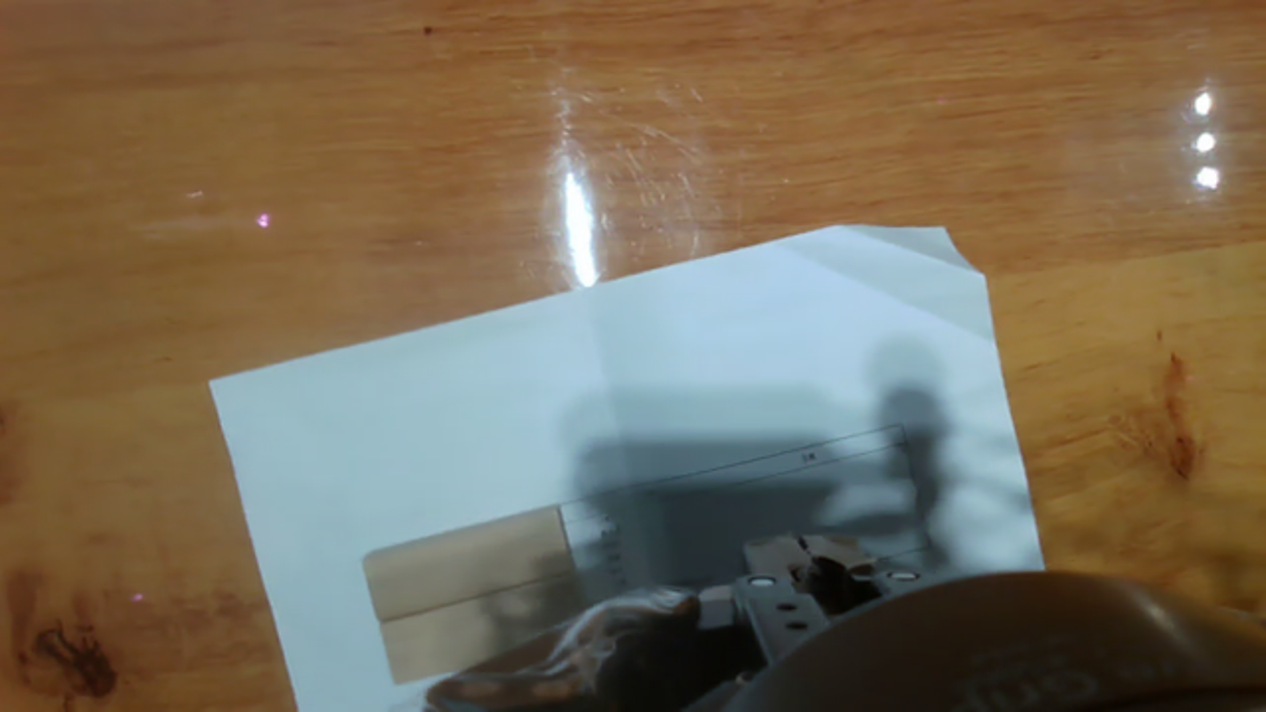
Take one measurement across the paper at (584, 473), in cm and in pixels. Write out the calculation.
Actual size ≈ 30.1 cm
Endpoints: (254, 545), (1002, 383)
Size in pixels = √((1002 − 254)² + (545 − 383)²) = 765 px
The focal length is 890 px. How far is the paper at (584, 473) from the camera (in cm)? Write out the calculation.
Depth = focal length × actual size ÷ size in pixels = 890 × 30.1 ÷ 765 = 35.0 cm
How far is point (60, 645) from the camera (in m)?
0.347
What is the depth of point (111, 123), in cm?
34.2
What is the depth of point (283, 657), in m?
0.350
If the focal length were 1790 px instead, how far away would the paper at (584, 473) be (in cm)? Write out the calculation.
Depth = focal length × actual size ÷ size in pixels = 1790 × 30.1 ÷ 765 = 70.4 cm
